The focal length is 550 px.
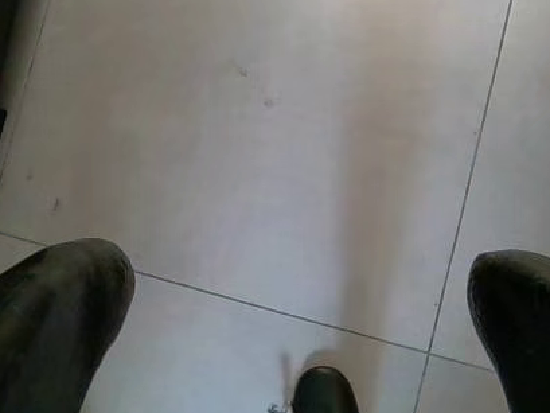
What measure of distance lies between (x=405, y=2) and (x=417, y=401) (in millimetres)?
481

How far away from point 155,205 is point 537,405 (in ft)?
2.087

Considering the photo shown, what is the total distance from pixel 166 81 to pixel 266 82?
133mm

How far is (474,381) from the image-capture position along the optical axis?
629 mm

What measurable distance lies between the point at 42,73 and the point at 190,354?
1.407ft

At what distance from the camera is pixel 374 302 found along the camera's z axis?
649 millimetres

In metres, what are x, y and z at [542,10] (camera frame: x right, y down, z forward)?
(0.319, -0.235, 0.659)

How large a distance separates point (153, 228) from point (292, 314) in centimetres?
20.5

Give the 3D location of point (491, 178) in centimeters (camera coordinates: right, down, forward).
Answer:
(25.3, -3.3, 64.6)

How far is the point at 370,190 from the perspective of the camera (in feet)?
2.162

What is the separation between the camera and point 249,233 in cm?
67.2

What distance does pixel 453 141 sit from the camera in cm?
65.4

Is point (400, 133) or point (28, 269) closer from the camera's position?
point (28, 269)

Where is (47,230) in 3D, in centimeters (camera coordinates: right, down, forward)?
(-30.3, 3.2, 70.8)

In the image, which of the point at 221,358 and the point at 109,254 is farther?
the point at 221,358

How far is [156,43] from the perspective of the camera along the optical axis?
70.9 cm

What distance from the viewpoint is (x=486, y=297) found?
9.6 cm

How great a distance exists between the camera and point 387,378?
642mm

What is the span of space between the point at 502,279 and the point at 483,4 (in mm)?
666

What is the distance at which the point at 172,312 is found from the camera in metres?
0.677

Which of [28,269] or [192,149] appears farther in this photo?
[192,149]
